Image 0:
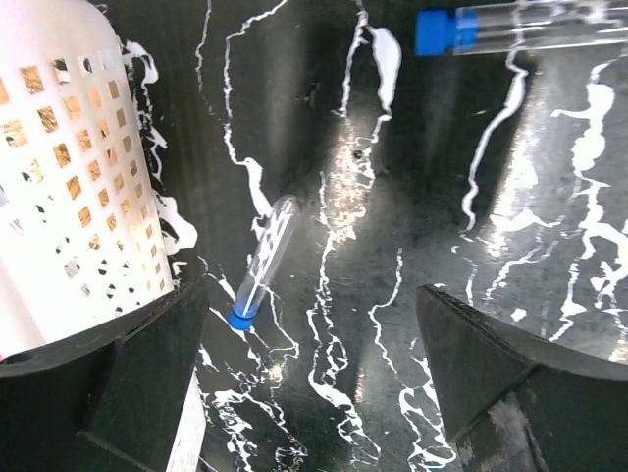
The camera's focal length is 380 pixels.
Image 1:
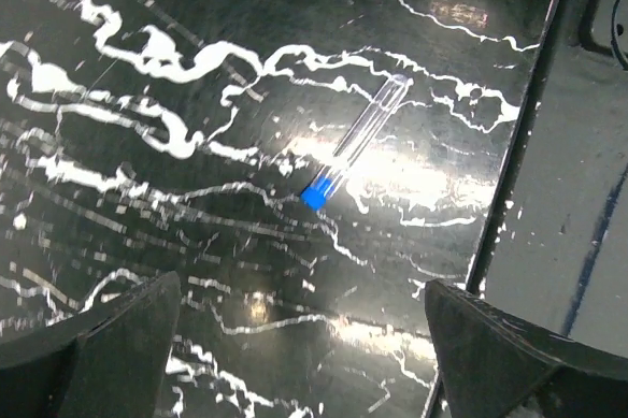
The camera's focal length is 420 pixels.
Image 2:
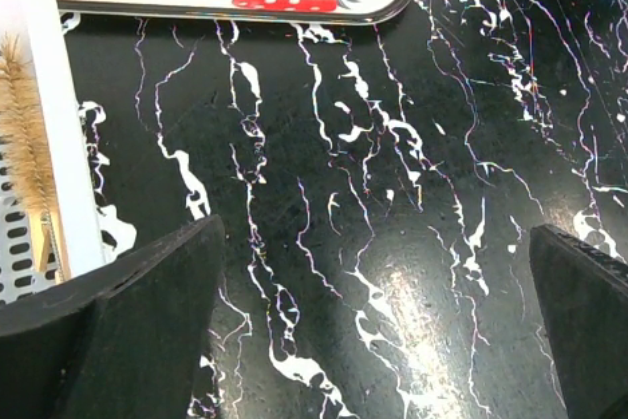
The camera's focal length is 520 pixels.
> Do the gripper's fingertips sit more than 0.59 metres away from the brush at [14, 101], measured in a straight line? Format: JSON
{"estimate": false}
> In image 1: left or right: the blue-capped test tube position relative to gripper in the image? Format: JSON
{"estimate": "right"}
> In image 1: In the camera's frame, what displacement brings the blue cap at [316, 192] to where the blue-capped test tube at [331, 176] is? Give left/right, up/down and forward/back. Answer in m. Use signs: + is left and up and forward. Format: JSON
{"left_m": -0.009, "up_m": 0.010, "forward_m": 0.008}
